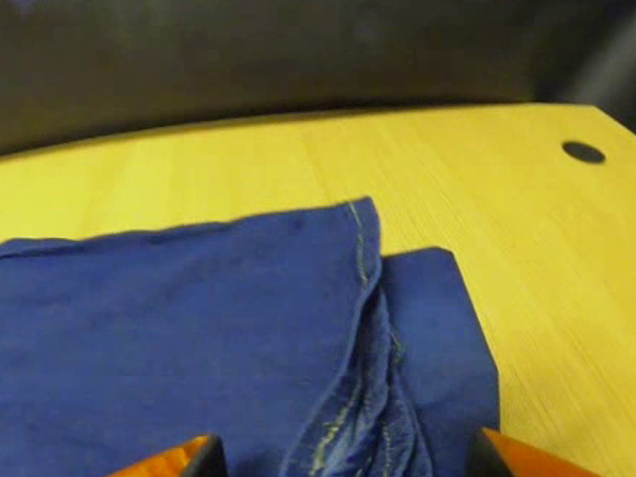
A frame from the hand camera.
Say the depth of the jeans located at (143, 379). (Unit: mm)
It's roughly 214 millimetres from the lens.

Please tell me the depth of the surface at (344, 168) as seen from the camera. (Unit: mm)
The surface at (344, 168) sits about 412 millimetres away.

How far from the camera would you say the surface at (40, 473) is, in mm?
About 166 millimetres.

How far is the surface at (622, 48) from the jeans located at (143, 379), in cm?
Around 64.0 centimetres, point to point.

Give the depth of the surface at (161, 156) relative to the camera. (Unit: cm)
I'd estimate 43.5 centimetres.

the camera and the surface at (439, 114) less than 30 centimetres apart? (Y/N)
N.

